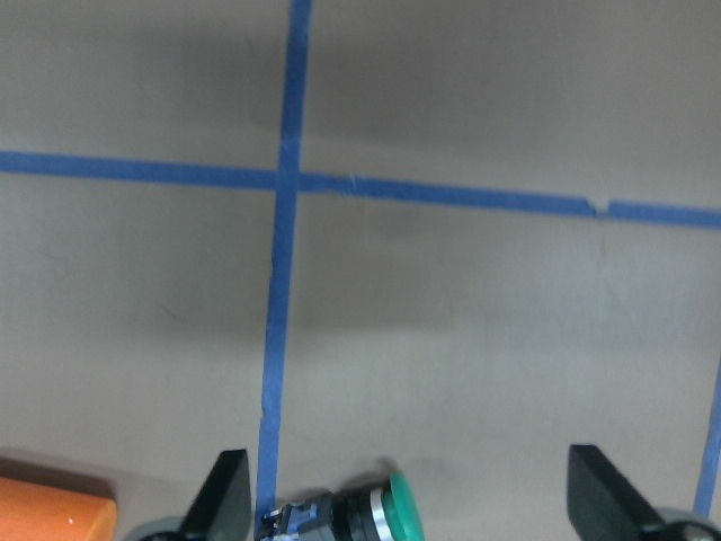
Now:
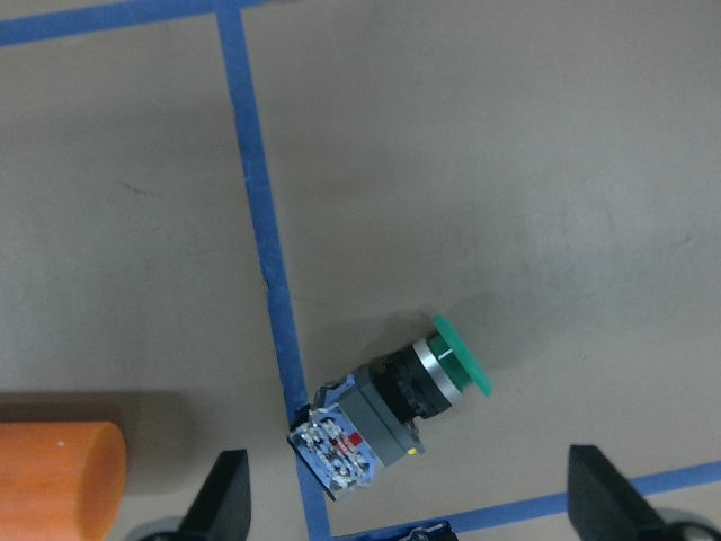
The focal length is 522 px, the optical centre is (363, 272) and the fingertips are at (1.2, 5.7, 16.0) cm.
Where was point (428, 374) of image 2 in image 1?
[375, 526]
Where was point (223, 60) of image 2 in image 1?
[273, 228]
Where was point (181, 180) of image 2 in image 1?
[214, 317]
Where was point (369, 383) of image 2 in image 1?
[328, 523]
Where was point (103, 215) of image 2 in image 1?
[140, 331]
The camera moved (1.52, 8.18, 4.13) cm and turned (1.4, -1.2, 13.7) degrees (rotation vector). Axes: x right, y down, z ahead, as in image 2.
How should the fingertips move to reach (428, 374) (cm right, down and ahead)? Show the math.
Match in image 1: (375, 526)
Lens distortion: small
With the camera's turn undone = (375, 526) rotated by (-1.4, 1.2, -13.7) degrees = (448, 531)
Disparity in y = 531 - 374 = 157 px
Pixels from centre = 531 - 272 = 259 px
Depth = (focal length · move down - pixels from centre · move ahead) / disparity = (522 · 8.18 - 259 · 4.13) / 157 = (4269.96 - 1069.67) / 157 = 3200.29 / 157 = 20.4 cm
Right of the camera = (x - centre x) · depth / focal length = (428 - 363) · 20.4 / 522 = 2.5 cm
Down from the camera = (y - centre y) · depth / focal length = (374 - 272) · 20.4 / 522 = 4.0 cm
Offset = (right, down, depth) - fingertips = (2.5, 4.0, 20.4) - (1.2, 5.7, 16.0) = (1.3, -1.7, 4.4) cm
Is that point where the fingertips would close? no
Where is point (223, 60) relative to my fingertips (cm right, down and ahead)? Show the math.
Match in image 1: (273, 228)
Lens distortion: small
With the camera's turn undone = (273, 228) rotated by (-1.4, 1.2, -13.7) degrees = (278, 262)
Disparity in y = 262 - 60 = 202 px
Pixels from centre = 262 - 272 = -10 px
Depth = (focal length · move down - pixels from centre · move ahead) / disparity = (522 · 8.18 - (-10) · 4.13) / 202 = (4269.96 - (-41.3)) / 202 = 4311.26 / 202 = 21.3 cm
Right of the camera = (x - centre x) · depth / focal length = (223 - 363) · 21.3 / 522 = -5.7 cm
Down from the camera = (y - centre y) · depth / focal length = (60 - 272) · 21.3 / 522 = -8.7 cm
Offset = (right, down, depth) - fingertips = (-5.7, -8.7, 21.3) - (1.2, 5.7, 16.0) = (-6.9, -14.4, 5.3) cm
Is that point where the fingertips would close? no
